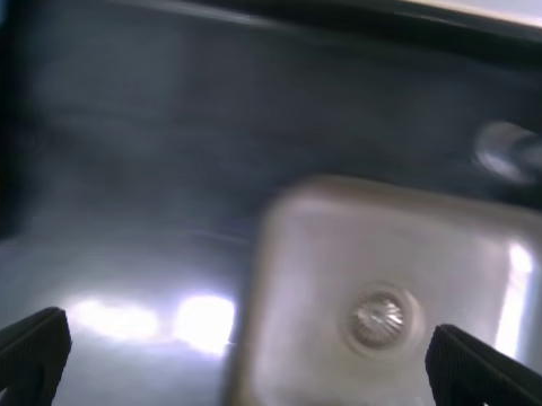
Give an estimate of the distance between the spot at pixel (x=361, y=213) and the spot at pixel (x=287, y=118). Answer in cm. Answer in JSON.
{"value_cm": 10.9}
What depth would a depth sensor at the camera report for the spot at pixel (x=113, y=132) (cm)? Answer in JSON.
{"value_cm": 32.2}
Depth reading at the spot at pixel (x=287, y=118) (cm)? Answer in JSON.
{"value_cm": 32.9}
Find the distance between the spot at pixel (x=360, y=49) and the camera. Answer in cm. Answer in JSON.
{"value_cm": 33.1}
how far away is the spot at pixel (x=396, y=149) from the camera in this shot
Answer in cm. Answer in JSON.
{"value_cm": 33.7}
How far back from the lens is the spot at pixel (x=346, y=167) (cm)? Answer in JSON.
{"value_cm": 33.6}
Tell me the distance between the spot at pixel (x=346, y=167) and the spot at pixel (x=113, y=132). Answer in cm. Answer in JSON.
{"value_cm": 21.0}
